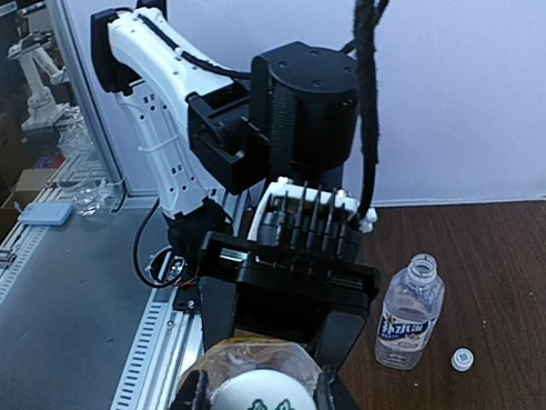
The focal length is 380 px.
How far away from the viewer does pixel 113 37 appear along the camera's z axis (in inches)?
14.21

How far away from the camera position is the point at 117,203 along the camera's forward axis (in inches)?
31.42

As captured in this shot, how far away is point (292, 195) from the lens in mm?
147

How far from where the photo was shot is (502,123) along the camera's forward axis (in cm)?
63.6

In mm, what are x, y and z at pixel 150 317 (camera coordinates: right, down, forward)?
(-196, 183, 570)

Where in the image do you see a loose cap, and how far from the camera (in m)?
[463, 359], 0.449 m

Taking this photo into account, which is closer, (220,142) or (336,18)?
(220,142)

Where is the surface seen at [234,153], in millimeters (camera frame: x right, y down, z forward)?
(-28, -37, 273)

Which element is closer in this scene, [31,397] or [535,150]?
[31,397]

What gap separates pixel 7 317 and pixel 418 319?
698 mm

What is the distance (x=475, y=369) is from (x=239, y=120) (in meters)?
0.456

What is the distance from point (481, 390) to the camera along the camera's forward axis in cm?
41.5

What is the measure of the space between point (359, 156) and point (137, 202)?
485 millimetres

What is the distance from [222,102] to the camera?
29.1cm

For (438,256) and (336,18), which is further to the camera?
(438,256)

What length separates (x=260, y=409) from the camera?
87 mm

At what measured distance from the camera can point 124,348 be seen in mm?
525

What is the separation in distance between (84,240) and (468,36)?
2.750 ft

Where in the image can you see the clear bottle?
(410, 315)
